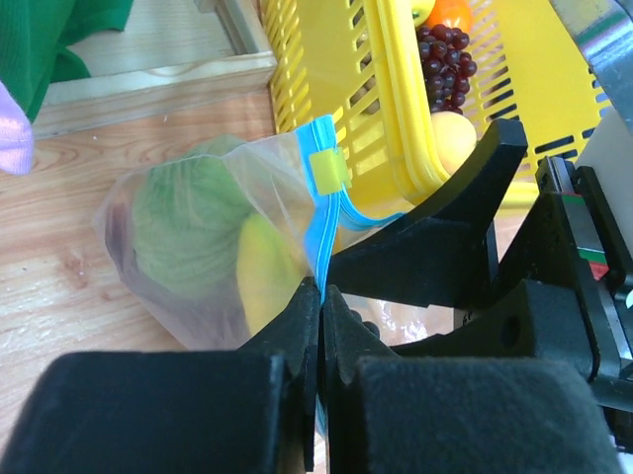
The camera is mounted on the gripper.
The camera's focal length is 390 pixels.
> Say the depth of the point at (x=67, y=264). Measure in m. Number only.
0.310
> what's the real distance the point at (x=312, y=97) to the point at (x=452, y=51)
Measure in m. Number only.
0.222
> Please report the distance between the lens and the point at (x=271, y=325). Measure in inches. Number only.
3.8
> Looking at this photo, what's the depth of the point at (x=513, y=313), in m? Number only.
0.093
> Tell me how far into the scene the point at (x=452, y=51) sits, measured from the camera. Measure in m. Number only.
0.439
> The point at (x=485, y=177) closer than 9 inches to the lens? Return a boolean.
True
